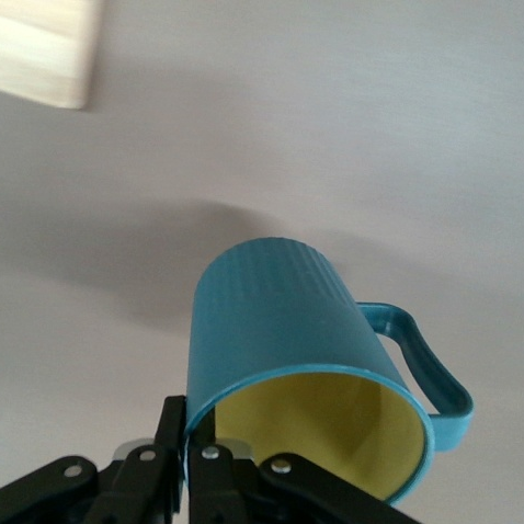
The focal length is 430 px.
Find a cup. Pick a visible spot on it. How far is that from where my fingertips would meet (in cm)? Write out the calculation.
Where the fingertips would meet: pixel (189, 419), depth ≈ 16.4 cm
Cup: pixel (292, 366), depth ≈ 12.4 cm
Forward = object depth - fingertip depth = 12.4 - 16.4 = -4.0 cm
Right of the fingertips ≈ 3.3 cm
Down from the fingertips ≈ -3.0 cm
Total distance = sqrt(forward^2 + right^2 + down^2) = sqrt((-4.0)^2 + 3.3^2 + (-3.0)^2) = 6.0 cm
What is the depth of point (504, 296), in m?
0.282
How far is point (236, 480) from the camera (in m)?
0.106
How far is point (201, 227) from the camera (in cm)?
27.2
